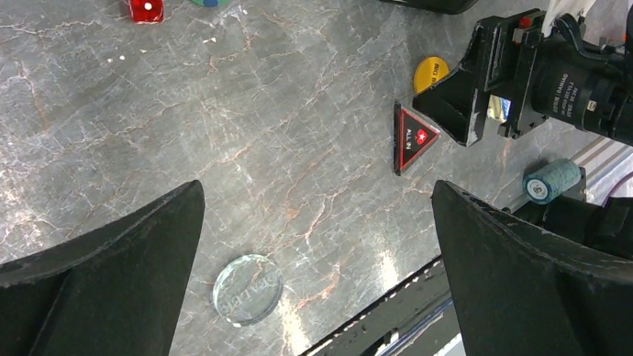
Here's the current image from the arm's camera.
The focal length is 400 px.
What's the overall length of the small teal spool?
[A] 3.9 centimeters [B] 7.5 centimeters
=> [B] 7.5 centimeters
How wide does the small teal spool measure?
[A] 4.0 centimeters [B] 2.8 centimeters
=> [A] 4.0 centimeters
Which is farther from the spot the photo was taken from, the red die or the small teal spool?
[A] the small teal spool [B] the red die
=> [A] the small teal spool
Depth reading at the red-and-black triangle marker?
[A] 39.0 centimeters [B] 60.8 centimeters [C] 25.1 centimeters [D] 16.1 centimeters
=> [A] 39.0 centimeters
